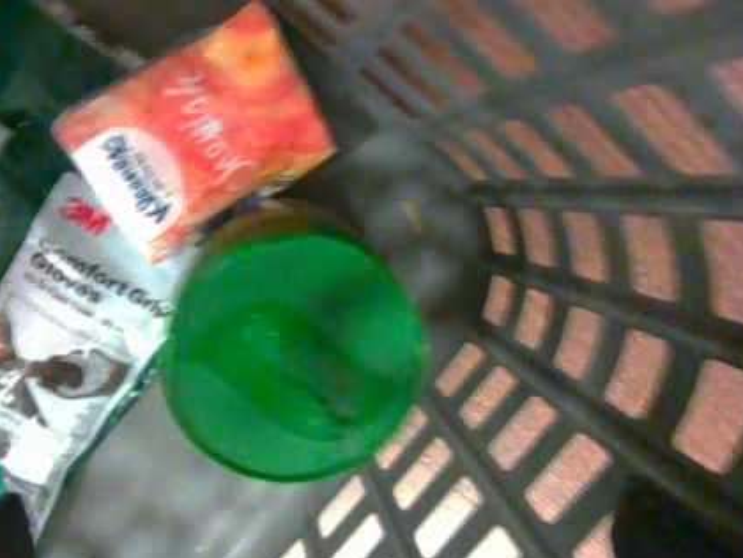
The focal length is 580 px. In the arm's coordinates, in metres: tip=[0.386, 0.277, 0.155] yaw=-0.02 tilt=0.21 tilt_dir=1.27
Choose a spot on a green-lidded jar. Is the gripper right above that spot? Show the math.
Green-lidded jar: at (294, 353)
Going straight down, the gripper lands at: (294, 397)
Gap right in the picture: about 0.000 m
Gap up in the picture: about 0.012 m
Picture right, in the arm's axes = (cos(yaw), sin(yaw)) = (cos(-0.02), sin(-0.02)) = (1.000, -0.020)
Picture up, in the arm's axes = (-sin(yaw), cos(yaw)) = (0.020, 1.000)
Move = gap right * picture right + gap up * picture up = 0.000 * (1.000, -0.020) + 0.012 * (0.020, 1.000) = (0.000, 0.012) m
Target = tip + move = (0.386, 0.277) + (0.000, 0.012) = (0.386, 0.289) m
Length of the move = sqrt(0.000^2 + 0.012^2) = 0.012 m
Lined up (within 0.02 m)? 0.012 < 0.02, so yes
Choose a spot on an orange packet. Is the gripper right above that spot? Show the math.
Orange packet: at (199, 131)
Going straight down, the gripper lands at: (294, 397)
Gap right in the picture: about -0.026 m
Gap up in the picture: about 0.067 m
Picture right, in the arm's axes = (cos(yaw), sin(yaw)) = (cos(-0.02), sin(-0.02)) = (1.000, -0.020)
Picture up, in the arm's axes = (-sin(yaw), cos(yaw)) = (0.020, 1.000)
Move = gap right * picture right + gap up * picture up = -0.026 * (1.000, -0.020) + 0.067 * (0.020, 1.000) = (-0.025, 0.068) m
Target = tip + move = (0.386, 0.277) + (-0.025, 0.068) = (0.361, 0.345) m
Length of the move = sqrt((-0.025)^2 + 0.068^2) = 0.072 m
Lined up (within 0.02 m)? 0.072 >= 0.02, so no
